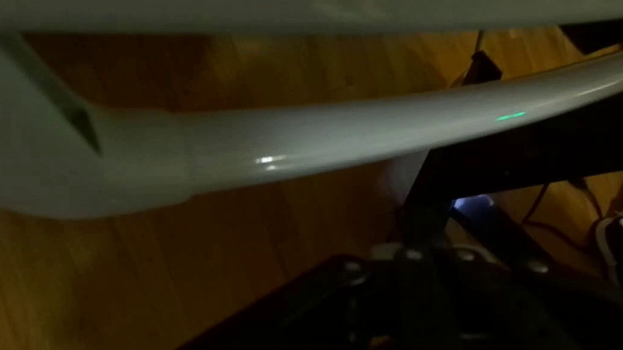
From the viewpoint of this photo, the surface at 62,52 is sixty-nine centimetres away.
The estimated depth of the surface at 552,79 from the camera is twenty centimetres.
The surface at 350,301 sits eleven centimetres from the camera.
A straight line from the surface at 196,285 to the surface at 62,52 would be forty-one centimetres long.
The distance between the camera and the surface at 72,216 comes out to ten centimetres.
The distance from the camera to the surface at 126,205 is eleven centimetres.
